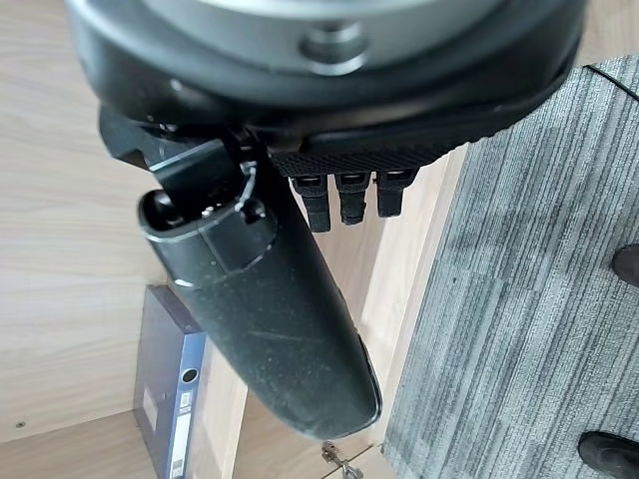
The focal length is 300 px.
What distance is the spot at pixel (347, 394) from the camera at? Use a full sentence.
The range from the camera to the spot at pixel (347, 394) is 0.079 metres.
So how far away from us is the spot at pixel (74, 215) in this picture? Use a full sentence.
The spot at pixel (74, 215) sits 0.491 metres from the camera.
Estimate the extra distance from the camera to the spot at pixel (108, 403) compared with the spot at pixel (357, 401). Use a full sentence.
The depth of the spot at pixel (108, 403) exceeds that of the spot at pixel (357, 401) by 0.529 metres.
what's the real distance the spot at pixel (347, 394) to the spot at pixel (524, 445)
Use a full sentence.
The distance separating the spot at pixel (347, 394) and the spot at pixel (524, 445) is roughly 0.709 metres.
